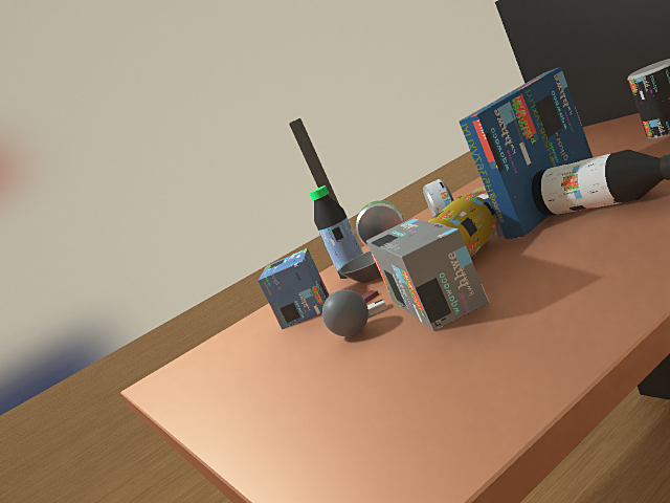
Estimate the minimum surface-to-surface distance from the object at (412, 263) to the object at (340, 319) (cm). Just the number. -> 3.9
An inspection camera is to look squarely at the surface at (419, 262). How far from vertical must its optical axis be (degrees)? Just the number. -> 90
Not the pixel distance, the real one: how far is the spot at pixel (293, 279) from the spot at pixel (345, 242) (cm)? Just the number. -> 15.3
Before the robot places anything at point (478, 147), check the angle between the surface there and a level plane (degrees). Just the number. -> 90
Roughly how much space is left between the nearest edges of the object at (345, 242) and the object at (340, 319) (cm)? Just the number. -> 23.9
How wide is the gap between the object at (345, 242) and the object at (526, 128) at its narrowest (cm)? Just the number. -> 25.8
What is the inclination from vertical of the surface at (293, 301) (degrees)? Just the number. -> 0
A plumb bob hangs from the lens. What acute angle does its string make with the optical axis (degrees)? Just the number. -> 79
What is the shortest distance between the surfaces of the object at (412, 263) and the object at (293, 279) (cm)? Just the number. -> 12.7
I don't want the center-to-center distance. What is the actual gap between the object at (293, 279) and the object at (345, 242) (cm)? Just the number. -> 6.1
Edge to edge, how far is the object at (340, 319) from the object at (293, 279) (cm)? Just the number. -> 11.7
